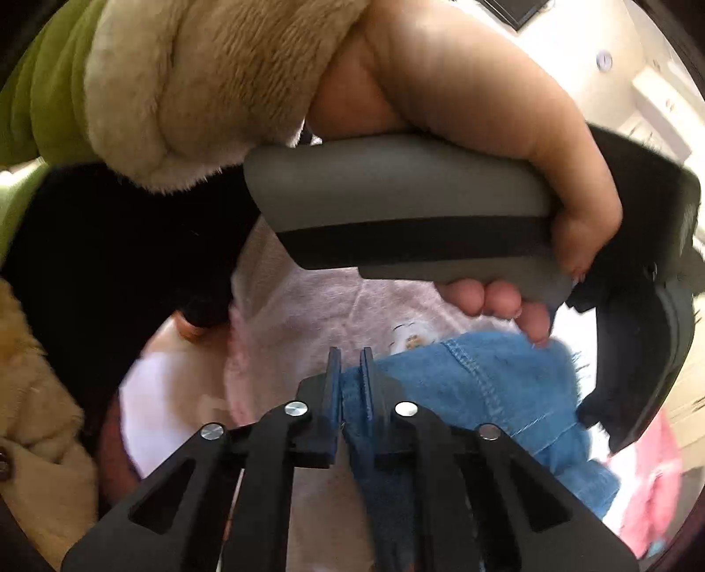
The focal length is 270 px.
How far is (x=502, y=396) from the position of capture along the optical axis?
112 mm

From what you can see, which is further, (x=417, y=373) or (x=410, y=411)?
(x=417, y=373)

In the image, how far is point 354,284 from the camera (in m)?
0.172

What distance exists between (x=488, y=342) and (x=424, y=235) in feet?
0.336

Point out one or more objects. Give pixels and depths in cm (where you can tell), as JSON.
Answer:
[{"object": "grey handle", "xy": [397, 206], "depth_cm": 6.8}, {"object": "fleece cuff", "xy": [212, 83]}]

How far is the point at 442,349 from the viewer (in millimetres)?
137

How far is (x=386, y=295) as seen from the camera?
0.169m

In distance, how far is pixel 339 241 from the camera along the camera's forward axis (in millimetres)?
77

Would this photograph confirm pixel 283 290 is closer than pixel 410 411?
No

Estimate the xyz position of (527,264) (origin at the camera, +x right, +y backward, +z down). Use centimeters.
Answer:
(6.1, -7.8, -0.9)

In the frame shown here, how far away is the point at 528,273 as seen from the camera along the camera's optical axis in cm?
8.0

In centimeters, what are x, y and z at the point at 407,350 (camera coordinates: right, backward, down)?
(3.1, -14.0, 3.2)

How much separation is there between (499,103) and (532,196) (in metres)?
0.032

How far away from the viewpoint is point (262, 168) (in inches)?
2.59

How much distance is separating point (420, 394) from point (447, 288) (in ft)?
0.181

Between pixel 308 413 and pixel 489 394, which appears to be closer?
pixel 308 413

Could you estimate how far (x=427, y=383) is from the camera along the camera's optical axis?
11.9 centimetres
